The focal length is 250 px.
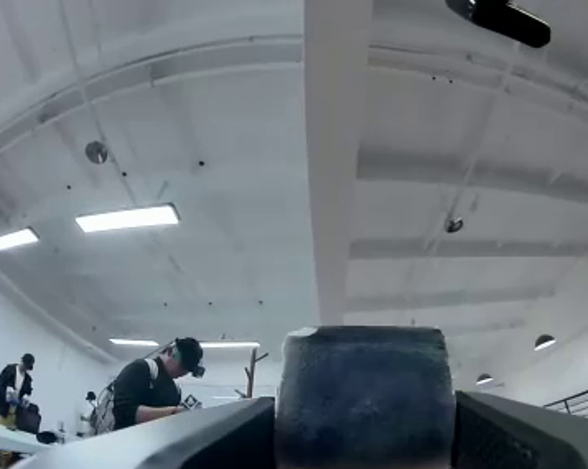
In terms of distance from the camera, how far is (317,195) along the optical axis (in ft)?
3.81

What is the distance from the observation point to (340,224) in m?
1.28

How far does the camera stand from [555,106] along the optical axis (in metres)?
1.54

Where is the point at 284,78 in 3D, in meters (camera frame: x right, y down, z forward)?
(-0.141, -1.380, 2.144)

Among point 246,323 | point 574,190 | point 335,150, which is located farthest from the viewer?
point 246,323

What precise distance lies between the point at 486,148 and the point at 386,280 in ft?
8.55

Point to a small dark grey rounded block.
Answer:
(363, 397)

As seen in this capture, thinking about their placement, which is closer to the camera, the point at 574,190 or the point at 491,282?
the point at 574,190

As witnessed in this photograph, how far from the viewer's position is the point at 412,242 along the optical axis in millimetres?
3423

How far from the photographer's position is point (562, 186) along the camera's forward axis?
7.476ft

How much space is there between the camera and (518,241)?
3147 millimetres

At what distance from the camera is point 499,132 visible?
2.07m

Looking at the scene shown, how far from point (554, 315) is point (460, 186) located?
17.284 ft

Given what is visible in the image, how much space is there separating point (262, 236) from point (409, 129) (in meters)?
2.29

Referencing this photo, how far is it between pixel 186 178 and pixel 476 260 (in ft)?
14.62

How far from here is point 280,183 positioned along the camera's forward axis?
295.4 cm

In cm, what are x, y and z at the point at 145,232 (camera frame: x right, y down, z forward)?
(-216.3, -7.7, 362.4)

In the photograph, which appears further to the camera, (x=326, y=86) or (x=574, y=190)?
(x=574, y=190)
